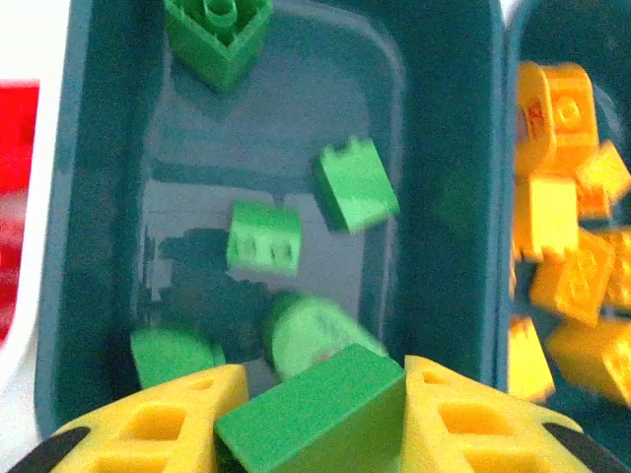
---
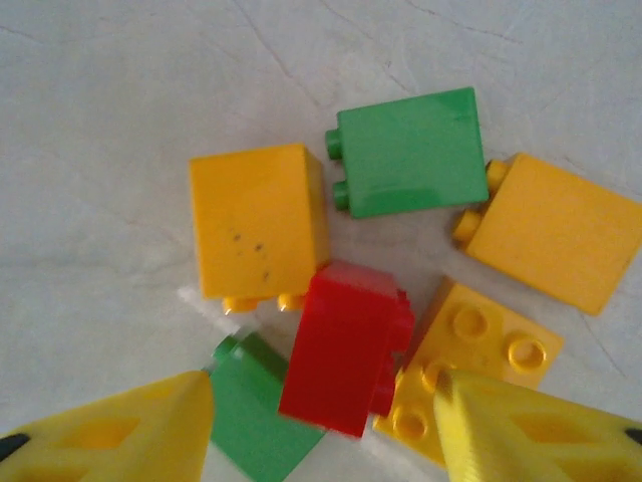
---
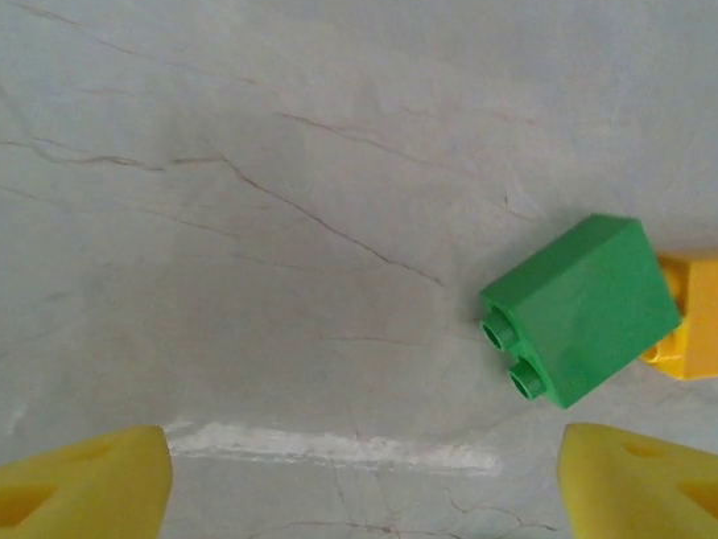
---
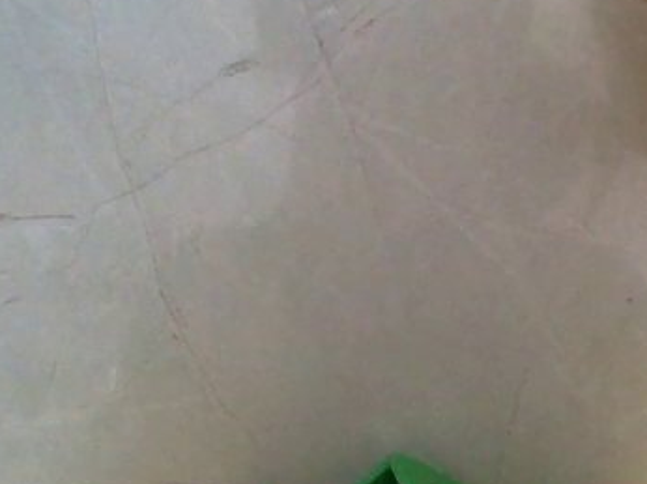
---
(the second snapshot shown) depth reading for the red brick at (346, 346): 83 mm
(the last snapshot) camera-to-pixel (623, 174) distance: 79 mm
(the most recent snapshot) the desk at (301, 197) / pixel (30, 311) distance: 34 mm
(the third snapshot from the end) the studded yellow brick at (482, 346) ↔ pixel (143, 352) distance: 115 mm
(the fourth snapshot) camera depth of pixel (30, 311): 89 mm
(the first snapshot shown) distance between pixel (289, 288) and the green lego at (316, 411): 135 mm
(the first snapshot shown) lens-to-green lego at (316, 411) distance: 65 mm
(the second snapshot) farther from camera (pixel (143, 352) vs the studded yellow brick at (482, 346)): Pixel (143, 352)
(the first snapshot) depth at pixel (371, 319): 211 mm
